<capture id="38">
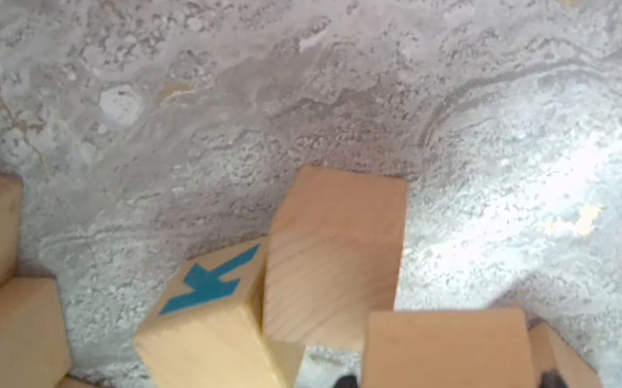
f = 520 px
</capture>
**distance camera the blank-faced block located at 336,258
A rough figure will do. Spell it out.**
Five inches.

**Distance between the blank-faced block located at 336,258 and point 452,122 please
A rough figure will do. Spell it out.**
Two inches.

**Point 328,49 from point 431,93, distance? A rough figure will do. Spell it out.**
One inch.

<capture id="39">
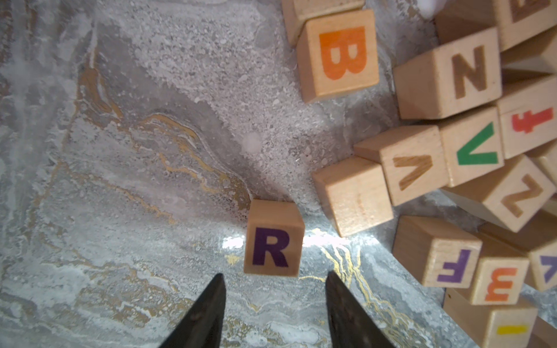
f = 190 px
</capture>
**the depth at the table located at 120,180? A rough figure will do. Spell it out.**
Five inches.

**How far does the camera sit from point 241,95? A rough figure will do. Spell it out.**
Four inches.

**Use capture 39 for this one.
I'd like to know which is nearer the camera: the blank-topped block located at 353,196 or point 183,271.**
The blank-topped block located at 353,196.

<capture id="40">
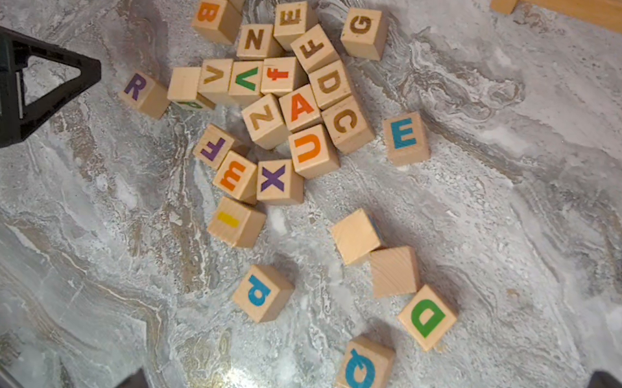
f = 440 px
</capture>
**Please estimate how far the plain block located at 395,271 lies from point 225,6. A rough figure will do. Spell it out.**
Eleven inches.

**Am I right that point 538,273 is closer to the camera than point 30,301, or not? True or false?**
True.

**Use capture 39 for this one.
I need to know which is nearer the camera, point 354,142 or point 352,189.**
Point 352,189.

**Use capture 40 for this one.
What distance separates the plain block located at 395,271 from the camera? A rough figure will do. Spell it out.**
Twelve inches.

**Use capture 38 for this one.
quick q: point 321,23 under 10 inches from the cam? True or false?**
True.

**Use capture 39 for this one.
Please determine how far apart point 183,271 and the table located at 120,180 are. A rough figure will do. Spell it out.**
Three inches.

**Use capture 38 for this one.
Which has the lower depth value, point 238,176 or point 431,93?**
Point 431,93.

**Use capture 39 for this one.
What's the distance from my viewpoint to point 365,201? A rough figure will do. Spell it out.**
Four inches.

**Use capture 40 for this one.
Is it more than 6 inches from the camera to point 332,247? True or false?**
True.

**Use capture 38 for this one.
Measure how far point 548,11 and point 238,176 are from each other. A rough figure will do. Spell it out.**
Four inches.

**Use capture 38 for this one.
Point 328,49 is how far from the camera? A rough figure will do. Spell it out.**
Five inches.

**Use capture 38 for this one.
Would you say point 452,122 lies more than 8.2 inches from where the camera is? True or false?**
False.

